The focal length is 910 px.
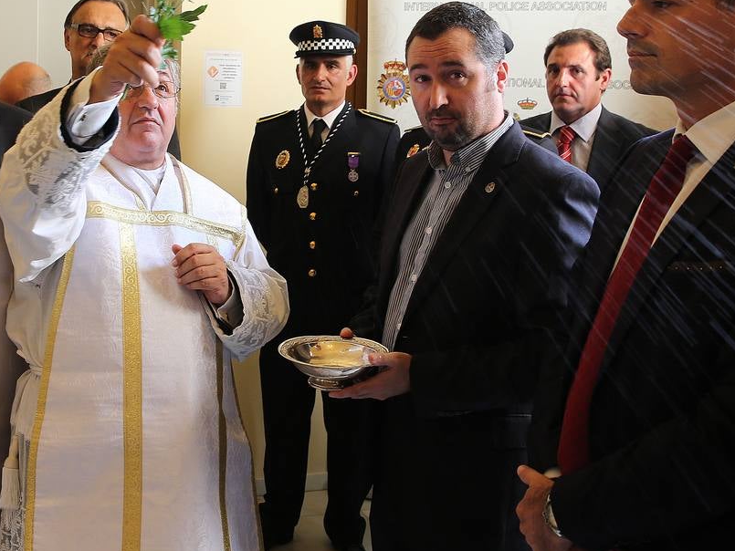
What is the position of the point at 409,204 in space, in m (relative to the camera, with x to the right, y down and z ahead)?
(0.10, -0.16, 2.08)

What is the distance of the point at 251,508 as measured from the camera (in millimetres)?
1987

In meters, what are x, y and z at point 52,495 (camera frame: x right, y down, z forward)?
(-0.62, 0.43, 1.78)

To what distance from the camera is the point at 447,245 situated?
6.11ft

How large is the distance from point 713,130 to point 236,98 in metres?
2.80

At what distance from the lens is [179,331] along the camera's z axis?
1.87 meters

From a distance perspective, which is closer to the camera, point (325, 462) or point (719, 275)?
point (719, 275)

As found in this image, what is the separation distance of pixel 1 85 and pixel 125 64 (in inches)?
102

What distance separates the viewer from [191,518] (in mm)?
1824

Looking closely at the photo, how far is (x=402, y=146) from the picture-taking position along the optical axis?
10.6 feet

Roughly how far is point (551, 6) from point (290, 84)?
1.16 meters

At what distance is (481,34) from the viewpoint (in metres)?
1.90

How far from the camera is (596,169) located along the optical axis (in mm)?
3224

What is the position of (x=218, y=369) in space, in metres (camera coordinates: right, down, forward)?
(-0.32, 0.20, 1.95)

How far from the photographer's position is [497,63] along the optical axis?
1936 mm

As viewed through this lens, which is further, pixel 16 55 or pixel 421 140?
pixel 16 55

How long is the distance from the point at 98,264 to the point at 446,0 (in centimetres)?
251

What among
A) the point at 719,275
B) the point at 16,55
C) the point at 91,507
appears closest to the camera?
the point at 719,275

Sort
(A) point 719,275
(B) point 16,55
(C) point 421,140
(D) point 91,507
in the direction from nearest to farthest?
(A) point 719,275, (D) point 91,507, (C) point 421,140, (B) point 16,55

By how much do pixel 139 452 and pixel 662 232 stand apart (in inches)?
42.6

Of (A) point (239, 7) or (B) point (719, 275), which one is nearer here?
(B) point (719, 275)

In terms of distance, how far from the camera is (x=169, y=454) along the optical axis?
182cm

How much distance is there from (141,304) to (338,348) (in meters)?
0.41
